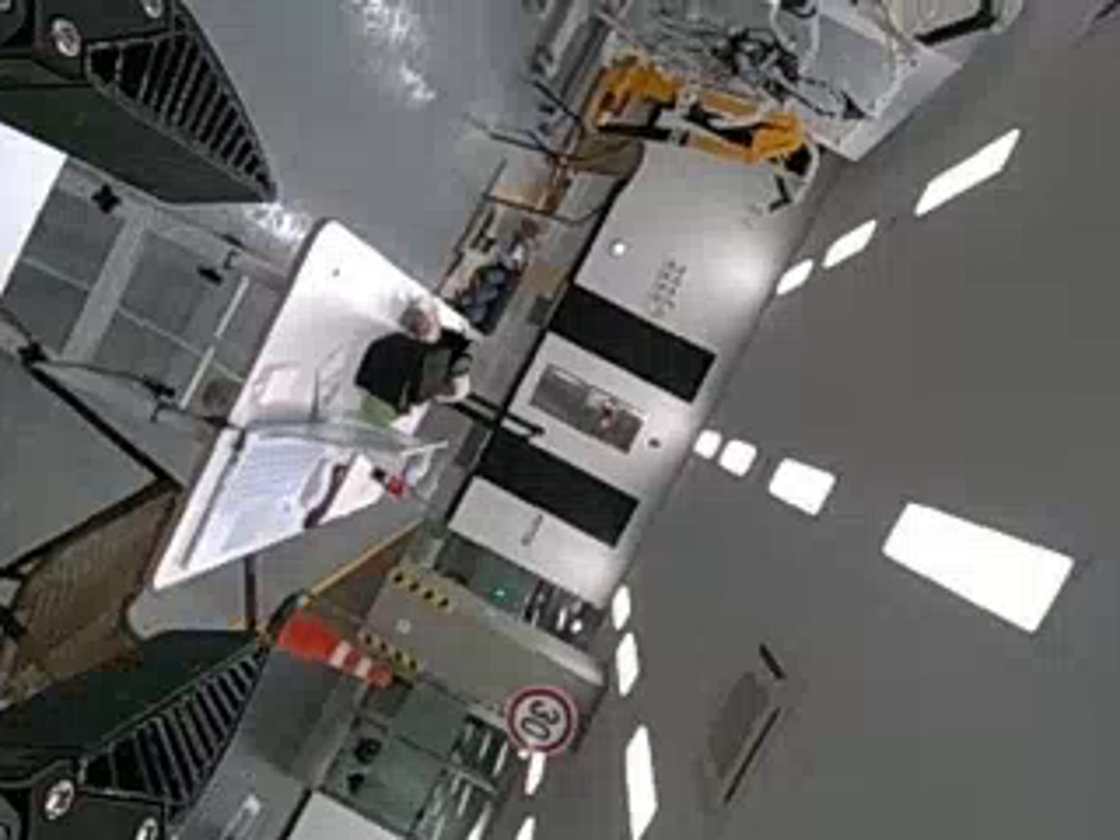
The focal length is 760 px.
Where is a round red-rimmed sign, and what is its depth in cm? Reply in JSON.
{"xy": [540, 722], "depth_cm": 505.4}
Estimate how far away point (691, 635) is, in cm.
578.6
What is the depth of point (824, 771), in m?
3.102
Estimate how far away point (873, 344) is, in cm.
521.4
